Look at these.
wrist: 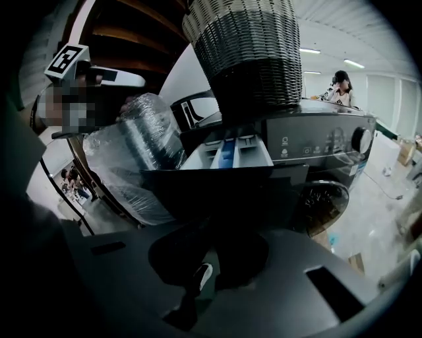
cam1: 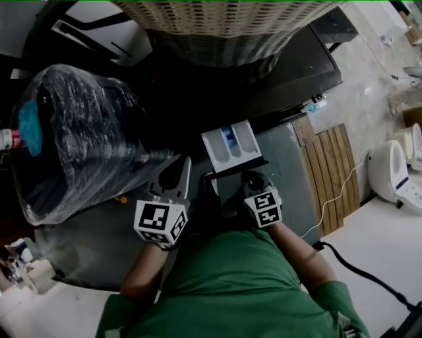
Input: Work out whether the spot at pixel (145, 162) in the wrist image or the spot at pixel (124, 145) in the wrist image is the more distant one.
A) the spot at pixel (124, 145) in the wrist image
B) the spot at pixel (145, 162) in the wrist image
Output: B)
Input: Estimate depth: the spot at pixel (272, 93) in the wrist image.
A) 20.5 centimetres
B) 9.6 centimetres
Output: A)
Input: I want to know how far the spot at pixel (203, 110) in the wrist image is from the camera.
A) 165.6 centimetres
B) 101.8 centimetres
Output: B)
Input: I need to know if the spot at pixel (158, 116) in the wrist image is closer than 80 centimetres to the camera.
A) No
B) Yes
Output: B)
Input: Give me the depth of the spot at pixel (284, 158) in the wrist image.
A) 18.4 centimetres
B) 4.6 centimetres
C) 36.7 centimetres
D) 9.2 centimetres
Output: A)
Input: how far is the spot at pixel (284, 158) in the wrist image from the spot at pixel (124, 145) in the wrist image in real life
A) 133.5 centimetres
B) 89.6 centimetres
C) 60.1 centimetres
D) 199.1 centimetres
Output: C)
